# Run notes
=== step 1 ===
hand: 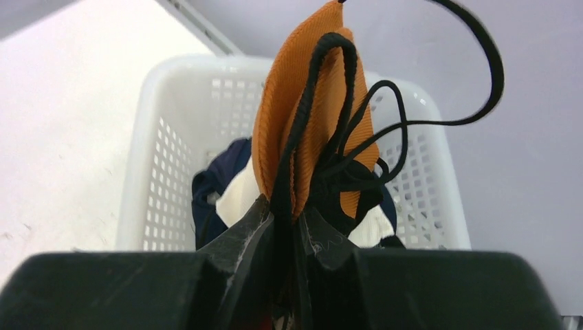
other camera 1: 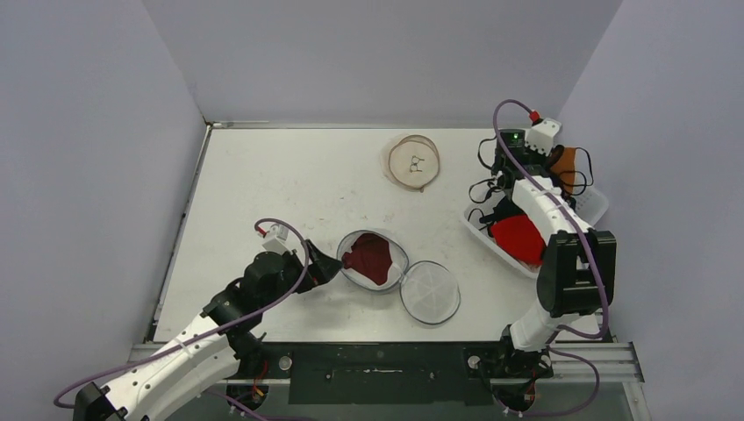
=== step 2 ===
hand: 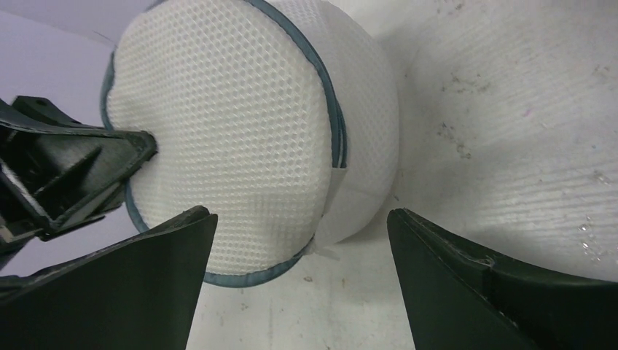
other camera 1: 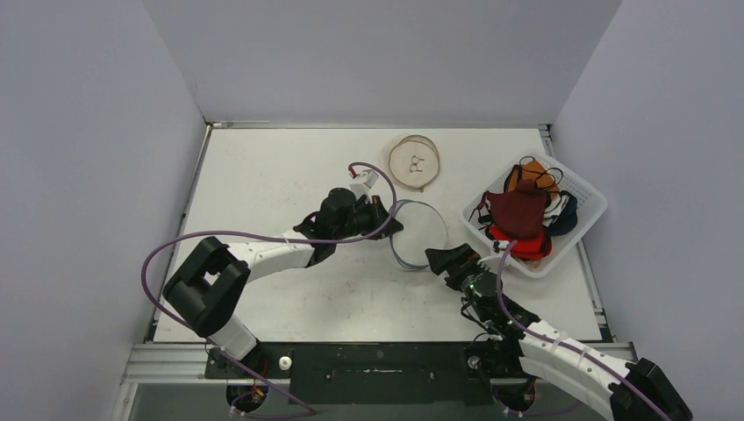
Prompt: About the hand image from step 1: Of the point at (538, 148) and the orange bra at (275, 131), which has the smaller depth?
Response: The orange bra at (275, 131)

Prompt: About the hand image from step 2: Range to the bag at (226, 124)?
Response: Around 158 millimetres

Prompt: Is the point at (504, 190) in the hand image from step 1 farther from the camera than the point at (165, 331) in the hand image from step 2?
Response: Yes

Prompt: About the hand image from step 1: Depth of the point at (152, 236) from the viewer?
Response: Around 213 millimetres

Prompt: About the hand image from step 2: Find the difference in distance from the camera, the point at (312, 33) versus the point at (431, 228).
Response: Around 34 millimetres

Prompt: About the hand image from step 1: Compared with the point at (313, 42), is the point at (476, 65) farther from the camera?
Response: Yes

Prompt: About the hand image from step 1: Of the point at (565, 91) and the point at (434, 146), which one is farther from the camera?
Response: The point at (434, 146)

